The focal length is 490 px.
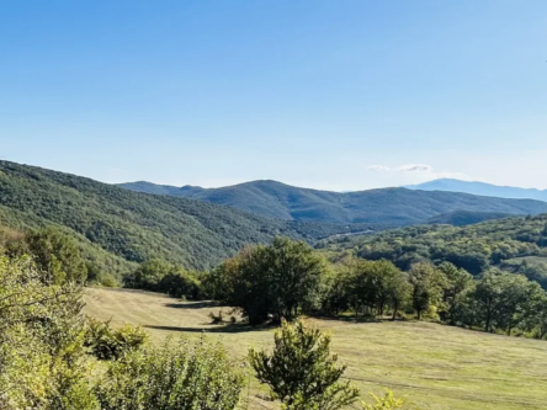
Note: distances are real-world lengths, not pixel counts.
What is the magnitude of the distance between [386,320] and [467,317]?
14.9 meters

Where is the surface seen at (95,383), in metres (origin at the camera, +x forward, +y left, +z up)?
(11.89, 4.65, -4.70)

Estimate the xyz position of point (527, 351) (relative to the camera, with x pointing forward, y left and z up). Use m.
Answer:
(60.85, -23.37, -15.30)

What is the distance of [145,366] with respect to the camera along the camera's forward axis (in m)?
11.9

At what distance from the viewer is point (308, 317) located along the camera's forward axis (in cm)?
7170

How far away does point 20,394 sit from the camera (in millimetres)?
10443

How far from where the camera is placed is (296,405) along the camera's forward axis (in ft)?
72.6

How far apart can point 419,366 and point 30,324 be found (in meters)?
42.9

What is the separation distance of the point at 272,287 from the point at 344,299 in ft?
45.3

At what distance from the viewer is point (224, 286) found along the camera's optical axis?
244ft

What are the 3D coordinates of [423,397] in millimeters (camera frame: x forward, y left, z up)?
(38247, -8988, -13296)

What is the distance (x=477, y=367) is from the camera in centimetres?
5077

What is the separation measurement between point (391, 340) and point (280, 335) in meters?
41.0

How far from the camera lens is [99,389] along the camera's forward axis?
1157cm

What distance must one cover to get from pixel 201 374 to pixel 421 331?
60548 mm

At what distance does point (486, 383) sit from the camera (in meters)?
44.9

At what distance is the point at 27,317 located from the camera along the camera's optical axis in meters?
11.7
